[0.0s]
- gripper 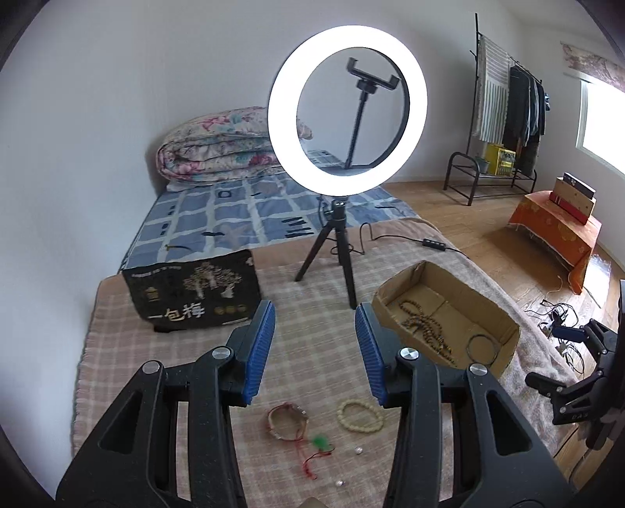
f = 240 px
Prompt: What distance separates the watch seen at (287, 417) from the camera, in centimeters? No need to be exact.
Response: Approx. 27 centimetres.

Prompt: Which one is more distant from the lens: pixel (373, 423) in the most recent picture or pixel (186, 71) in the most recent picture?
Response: Pixel (186, 71) in the most recent picture.

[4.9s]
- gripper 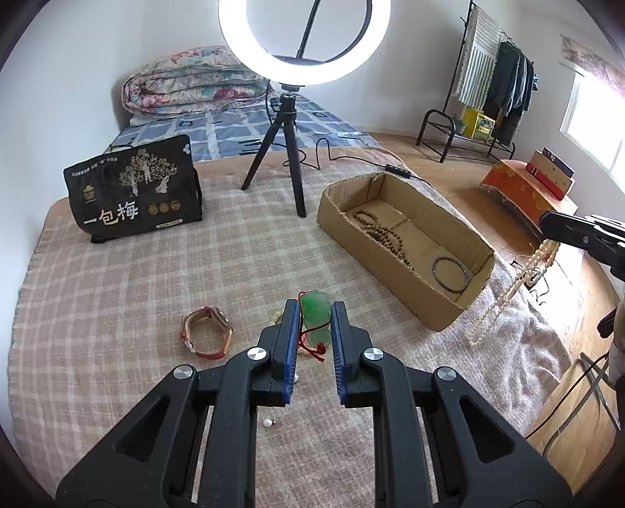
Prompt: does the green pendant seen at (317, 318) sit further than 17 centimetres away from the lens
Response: No.

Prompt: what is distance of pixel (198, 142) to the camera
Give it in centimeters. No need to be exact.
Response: Approx. 62 centimetres.

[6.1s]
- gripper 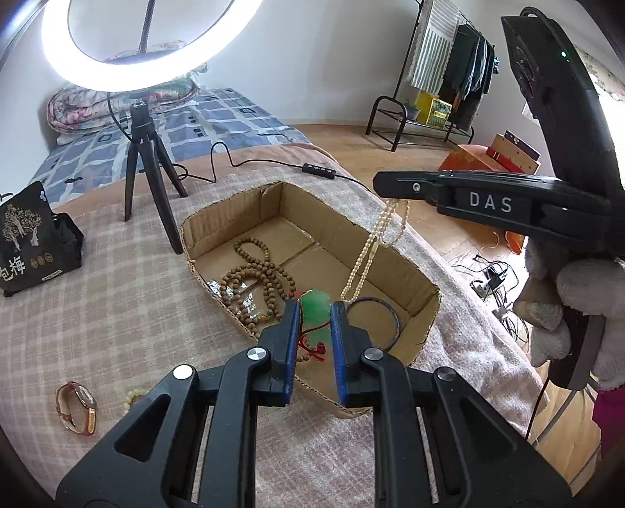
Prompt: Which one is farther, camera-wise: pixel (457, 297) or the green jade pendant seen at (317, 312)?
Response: Pixel (457, 297).

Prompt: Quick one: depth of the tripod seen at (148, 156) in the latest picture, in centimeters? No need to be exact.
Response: Approx. 23 centimetres.

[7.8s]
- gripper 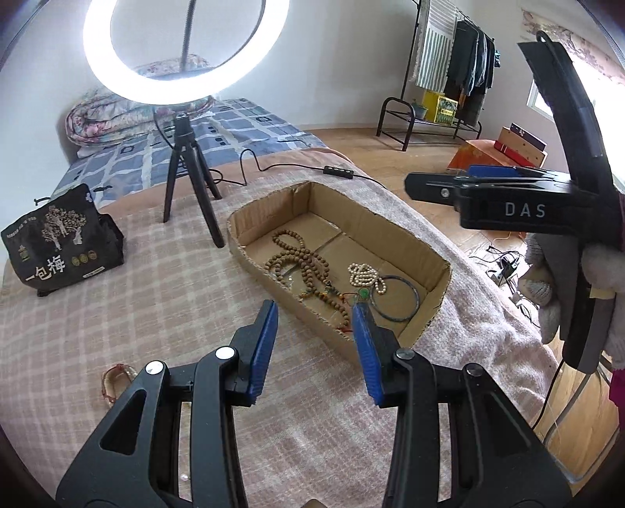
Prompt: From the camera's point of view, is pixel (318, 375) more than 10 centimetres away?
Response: Yes.

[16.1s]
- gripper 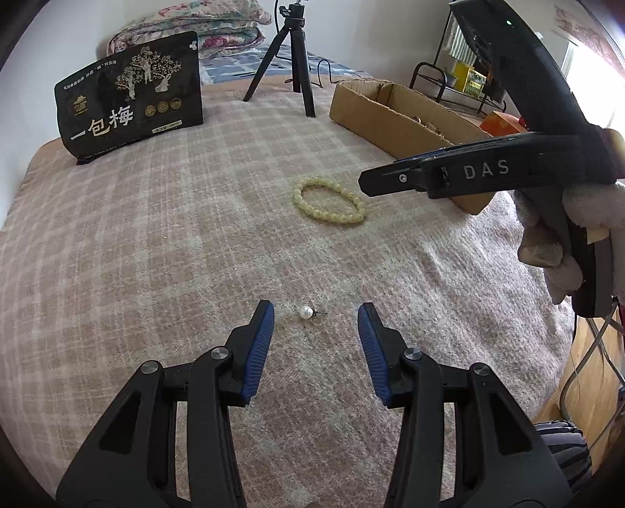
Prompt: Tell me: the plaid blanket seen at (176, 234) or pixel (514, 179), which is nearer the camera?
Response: Pixel (514, 179).

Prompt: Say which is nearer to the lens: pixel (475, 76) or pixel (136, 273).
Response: Pixel (136, 273).

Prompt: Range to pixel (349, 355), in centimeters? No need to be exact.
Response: Approx. 14 centimetres.

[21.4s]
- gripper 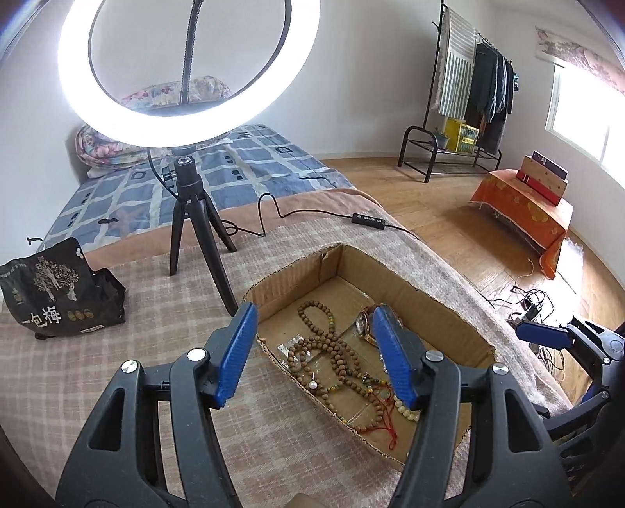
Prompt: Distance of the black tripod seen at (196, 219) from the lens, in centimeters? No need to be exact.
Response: Approx. 25 centimetres.

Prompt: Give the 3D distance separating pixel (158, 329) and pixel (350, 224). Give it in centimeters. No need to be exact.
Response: Approx. 39 centimetres.

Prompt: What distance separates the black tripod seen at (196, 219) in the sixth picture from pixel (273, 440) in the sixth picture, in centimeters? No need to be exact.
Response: Approx. 25 centimetres.

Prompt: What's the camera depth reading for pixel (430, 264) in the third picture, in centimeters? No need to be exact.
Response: Approx. 35 centimetres.

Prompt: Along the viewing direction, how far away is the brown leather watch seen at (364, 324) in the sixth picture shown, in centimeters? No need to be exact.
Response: Approx. 27 centimetres.

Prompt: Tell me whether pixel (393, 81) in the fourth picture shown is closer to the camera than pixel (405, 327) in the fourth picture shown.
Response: No.

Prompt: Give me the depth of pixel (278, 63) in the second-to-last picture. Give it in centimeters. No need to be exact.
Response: Approx. 68 centimetres.

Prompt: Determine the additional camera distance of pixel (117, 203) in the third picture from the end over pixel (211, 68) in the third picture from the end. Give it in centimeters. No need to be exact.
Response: Approx. 17 centimetres.

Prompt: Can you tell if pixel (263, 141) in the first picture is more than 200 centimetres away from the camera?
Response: No.

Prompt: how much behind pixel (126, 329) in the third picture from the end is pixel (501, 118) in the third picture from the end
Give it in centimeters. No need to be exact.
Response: Approx. 160 centimetres.

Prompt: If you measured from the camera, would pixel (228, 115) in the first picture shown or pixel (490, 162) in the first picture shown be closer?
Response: Pixel (228, 115) in the first picture shown.

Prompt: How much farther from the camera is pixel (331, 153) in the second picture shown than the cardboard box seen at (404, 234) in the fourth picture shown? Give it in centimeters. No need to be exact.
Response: 29 centimetres.

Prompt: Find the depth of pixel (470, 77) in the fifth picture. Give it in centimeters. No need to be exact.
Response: Approx. 139 centimetres.

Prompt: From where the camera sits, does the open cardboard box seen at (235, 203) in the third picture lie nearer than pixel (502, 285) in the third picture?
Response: Yes.

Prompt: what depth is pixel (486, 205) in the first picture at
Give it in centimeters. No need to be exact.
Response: Approx. 167 centimetres.

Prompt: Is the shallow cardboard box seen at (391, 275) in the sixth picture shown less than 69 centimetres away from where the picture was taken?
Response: Yes.

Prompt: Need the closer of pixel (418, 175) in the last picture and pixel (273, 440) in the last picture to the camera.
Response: Pixel (273, 440) in the last picture.

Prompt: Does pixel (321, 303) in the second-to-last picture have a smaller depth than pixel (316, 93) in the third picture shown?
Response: Yes.

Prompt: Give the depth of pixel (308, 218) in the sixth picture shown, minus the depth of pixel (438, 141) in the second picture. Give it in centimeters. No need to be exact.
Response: -153 centimetres.

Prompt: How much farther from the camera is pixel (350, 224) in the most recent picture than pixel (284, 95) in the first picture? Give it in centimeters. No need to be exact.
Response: 26 centimetres.

